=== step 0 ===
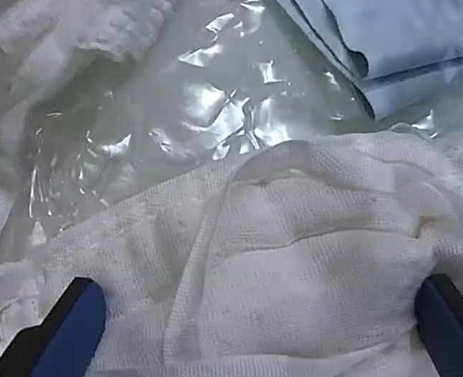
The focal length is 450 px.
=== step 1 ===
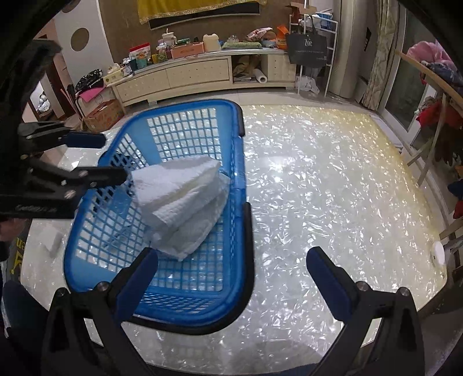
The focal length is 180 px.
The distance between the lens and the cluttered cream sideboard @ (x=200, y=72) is 124 centimetres.
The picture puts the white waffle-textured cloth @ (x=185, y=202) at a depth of 21 centimetres.
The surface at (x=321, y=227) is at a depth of 27 centimetres.
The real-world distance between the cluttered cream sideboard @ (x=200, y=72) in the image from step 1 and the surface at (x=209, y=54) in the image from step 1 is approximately 19 centimetres.
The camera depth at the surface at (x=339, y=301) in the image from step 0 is 10 centimetres.
